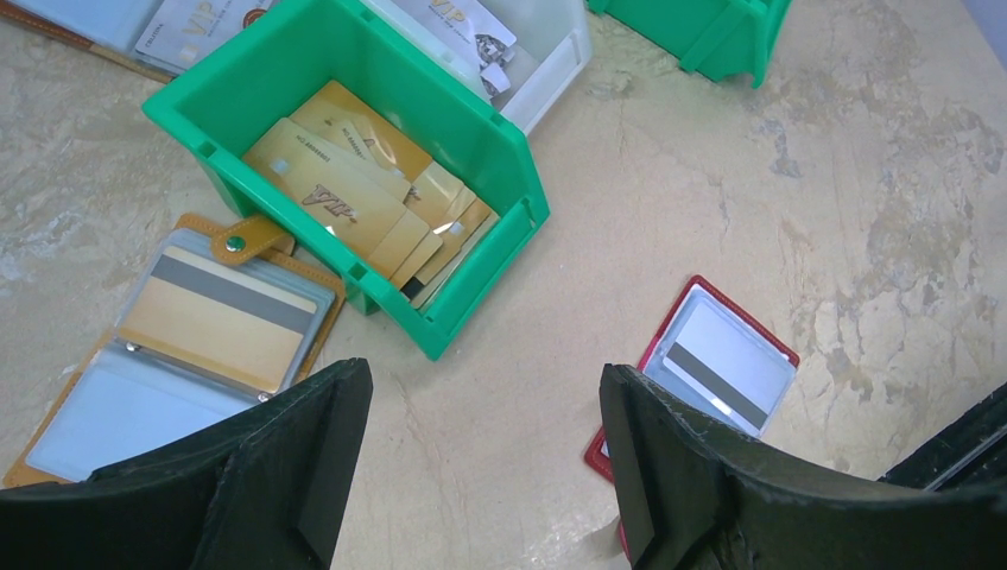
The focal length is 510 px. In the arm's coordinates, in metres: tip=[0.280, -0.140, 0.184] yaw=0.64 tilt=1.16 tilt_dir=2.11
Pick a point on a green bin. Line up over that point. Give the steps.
Green bin: pixel (320, 40)
Spot straight below the gripper: (430, 412)
Offset right in the picture ≈ -0.080 m
Offset up in the picture ≈ 0.204 m
Picture right, in the arm's axes = (cos(yaw), sin(yaw)) = (cos(0.64), sin(0.64)) = (0.802, 0.597)
Picture up, in the arm's axes = (-sin(yaw), cos(yaw)) = (-0.597, 0.802)
Move = offset right × picture right + offset up × picture up = -0.080 × (0.802, 0.597) + 0.204 × (-0.597, 0.802) = (-0.186, 0.116) m
New position = tip + move = (0.280, -0.140) + (-0.186, 0.116) = (0.094, -0.024) m
Length of the move = √((-0.186)² + 0.116²) = 0.219 m
Already lined up (within 0.02 m)? 0.219 ≥ 0.02, so no
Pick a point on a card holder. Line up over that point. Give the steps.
Card holder: pixel (145, 394)
Spot straight below the gripper: (430, 412)
Offset right in the picture ≈ -0.149 m
Offset up in the picture ≈ 0.005 m
Picture right, in the arm's axes = (cos(yaw), sin(yaw)) = (cos(0.64), sin(0.64)) = (0.802, 0.597)
Picture up, in the arm's axes = (-sin(yaw), cos(yaw)) = (-0.597, 0.802)
Move = offset right × picture right + offset up × picture up = -0.149 × (0.802, 0.597) + 0.005 × (-0.597, 0.802) = (-0.122, -0.085) m
New position = tip + move = (0.280, -0.140) + (-0.122, -0.085) = (0.158, -0.225) m
Length of the move = √((-0.122)² + (-0.085)²) = 0.149 m
Already lined up (within 0.02 m)? 0.149 ≥ 0.02, so no
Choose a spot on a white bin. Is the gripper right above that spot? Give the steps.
White bin: pixel (546, 35)
Spot straight below the gripper: (430, 412)
Offset right in the picture ≈ 0.065 m
Offset up in the picture ≈ 0.262 m
Picture right, in the arm's axes = (cos(yaw), sin(yaw)) = (cos(0.64), sin(0.64)) = (0.802, 0.597)
Picture up, in the arm's axes = (-sin(yaw), cos(yaw)) = (-0.597, 0.802)
Move = offset right × picture right + offset up × picture up = 0.065 × (0.802, 0.597) + 0.262 × (-0.597, 0.802) = (-0.104, 0.249) m
New position = tip + move = (0.280, -0.140) + (-0.104, 0.249) = (0.176, 0.109) m
Length of the move = √((-0.104)² + 0.249²) = 0.270 m
Lined up (within 0.02 m)? 0.270 ≥ 0.02, so no
